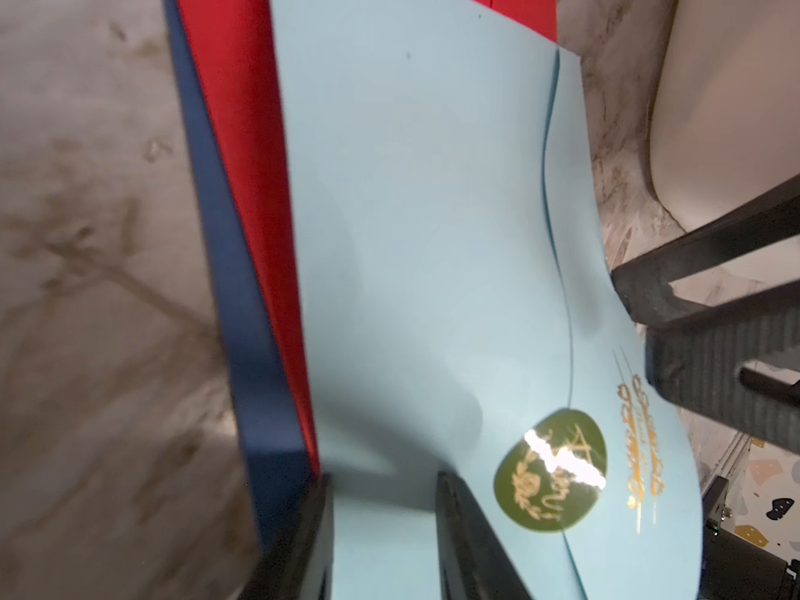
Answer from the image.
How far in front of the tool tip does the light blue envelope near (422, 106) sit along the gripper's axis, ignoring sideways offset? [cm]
Still 3.1cm.
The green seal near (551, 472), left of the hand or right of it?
Right, as far as I can tell.
